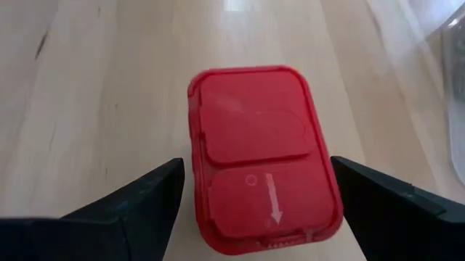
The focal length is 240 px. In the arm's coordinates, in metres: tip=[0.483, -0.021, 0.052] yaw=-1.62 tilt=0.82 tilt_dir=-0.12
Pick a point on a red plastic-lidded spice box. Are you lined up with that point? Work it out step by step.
Red plastic-lidded spice box: pixel (262, 151)
Going straight down, the gripper lands at: (254, 172)
Offset right in the image ≈ -0.003 m
Offset up in the image ≈ -0.003 m
Image right, in the arm's axes = (cos(yaw), sin(yaw)) = (cos(-1.62), sin(-1.62)) = (-0.049, -0.999)
Image up, in the arm's axes = (-sin(yaw), cos(yaw)) = (0.999, -0.049)
Move = offset right × image right + offset up × image up = -0.003 × (-0.049, -0.999) + (-0.003) × (0.999, -0.049) = (-0.003, 0.003) m
Target = tip + move = (0.483, -0.021) + (-0.003, 0.003) = (0.480, -0.018) m
Length of the move = √((-0.003)² + 0.003²) = 0.004 m
Lined up (within 0.02 m)? 0.004 < 0.02, so yes
